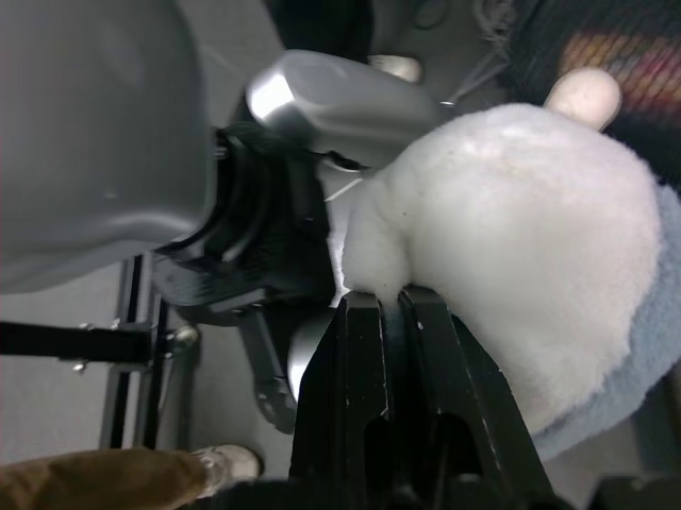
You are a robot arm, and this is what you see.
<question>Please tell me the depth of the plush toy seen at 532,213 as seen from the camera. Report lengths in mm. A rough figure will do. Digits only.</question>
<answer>89</answer>
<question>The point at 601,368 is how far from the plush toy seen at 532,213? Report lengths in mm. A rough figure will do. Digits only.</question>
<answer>34</answer>
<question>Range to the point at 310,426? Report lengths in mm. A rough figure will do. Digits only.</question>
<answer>60</answer>
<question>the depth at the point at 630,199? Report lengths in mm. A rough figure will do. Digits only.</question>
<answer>88</answer>
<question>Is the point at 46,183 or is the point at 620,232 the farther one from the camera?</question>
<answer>point at 46,183</answer>
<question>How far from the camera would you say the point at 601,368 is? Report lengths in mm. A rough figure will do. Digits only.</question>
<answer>83</answer>
